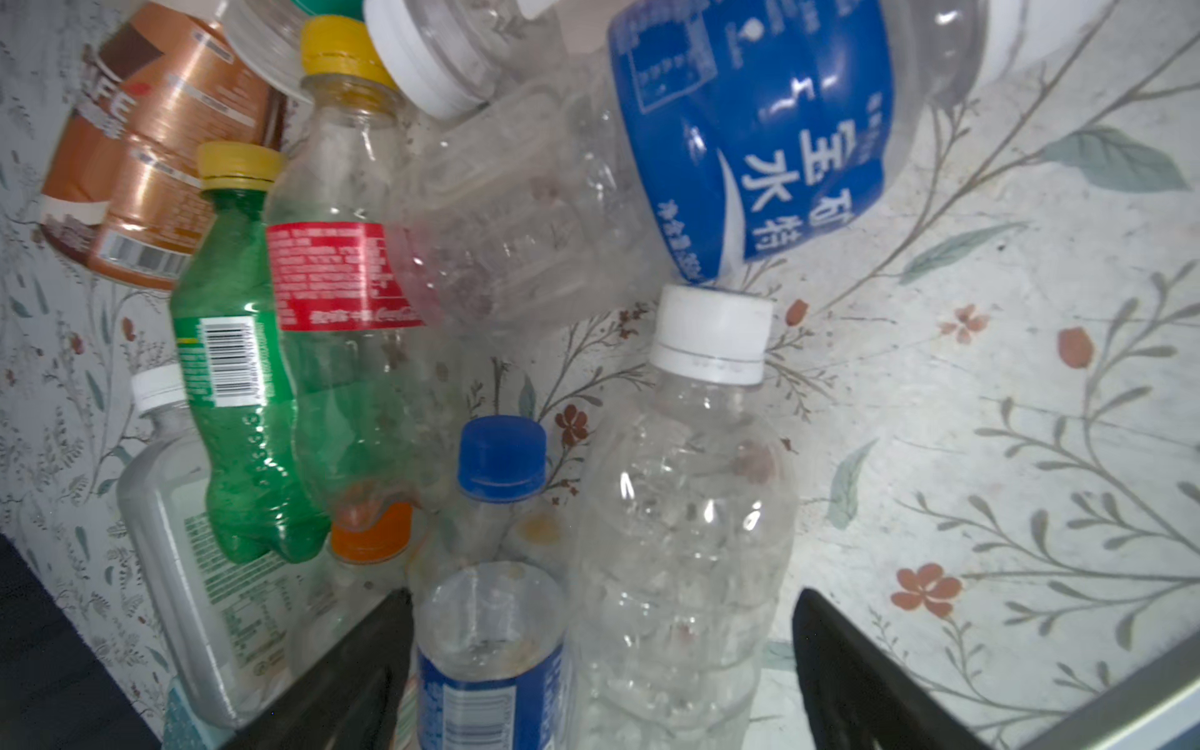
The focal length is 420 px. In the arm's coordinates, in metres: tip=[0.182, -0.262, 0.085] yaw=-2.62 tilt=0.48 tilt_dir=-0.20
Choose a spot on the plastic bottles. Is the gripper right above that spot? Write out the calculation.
Plastic bottles: at (682, 519)
Going straight down, the gripper lands at: (616, 582)
Error right in the picture ≈ 0.015 m
Error up in the picture ≈ 0.017 m
Picture right, in the arm's axes = (cos(yaw), sin(yaw)) = (cos(-2.62), sin(-2.62)) = (-0.867, -0.498)
Picture up, in the arm's axes = (-sin(yaw), cos(yaw)) = (0.498, -0.867)
Move = error right × picture right + error up × picture up = 0.015 × (-0.867, -0.498) + 0.017 × (0.498, -0.867) = (-0.005, -0.022) m
Goal = tip + move = (0.182, -0.262) + (-0.005, -0.022) = (0.177, -0.284) m
Length of the move = √((-0.005)² + (-0.022)²) = 0.023 m
Lined up (within 0.02 m)? 0.023 ≥ 0.02, so no
